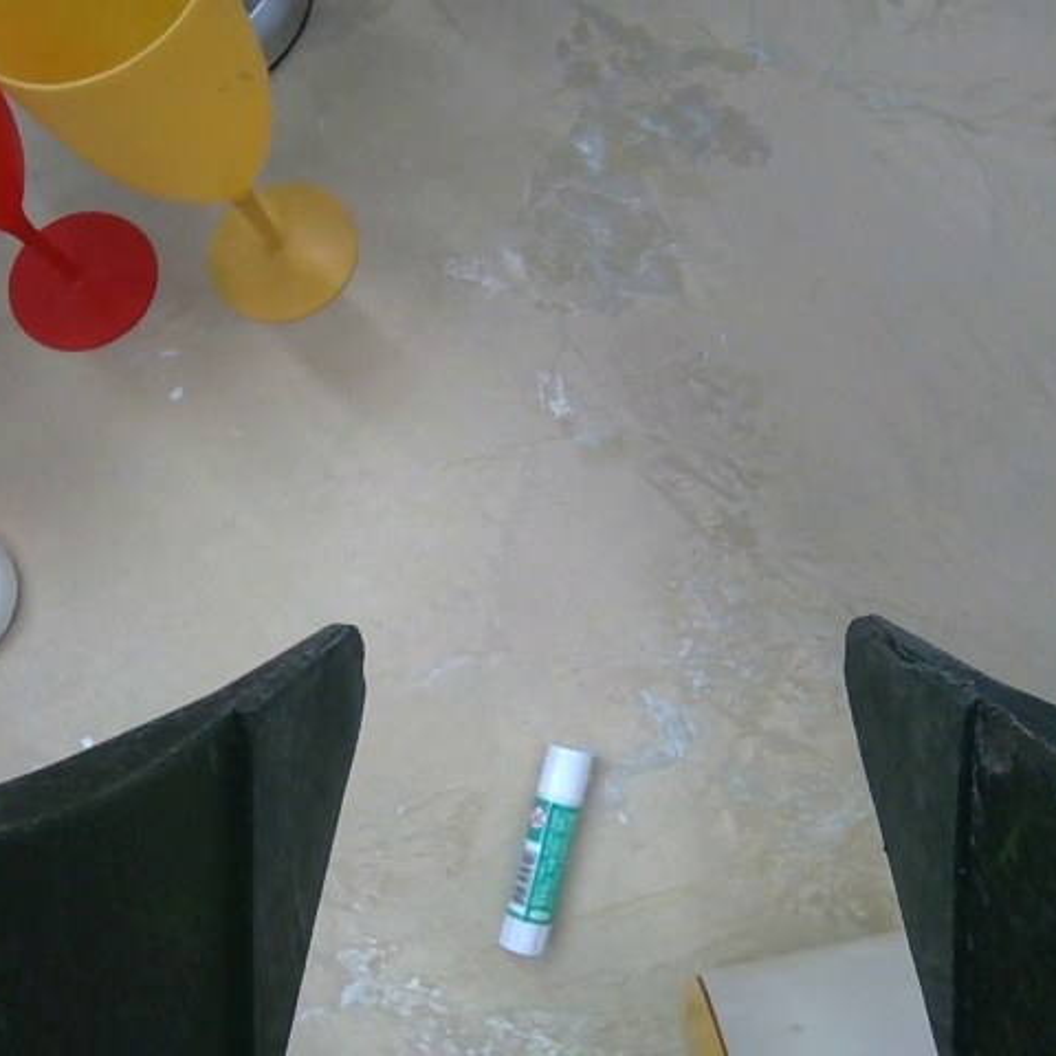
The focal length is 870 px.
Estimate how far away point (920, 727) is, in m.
0.113
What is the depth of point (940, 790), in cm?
10.8
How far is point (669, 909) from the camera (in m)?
0.358
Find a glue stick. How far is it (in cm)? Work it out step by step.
Location: (566, 775)
Edges: (521, 952), (571, 749)
Size in pixels = √((571 − 521)² + (952 − 749)²) = 209 px
Physical size ≈ 8.1 cm
Distance from the camera = focal length × physical size / size in pixels = 870 × 8.1 / 209 = 33.7 cm
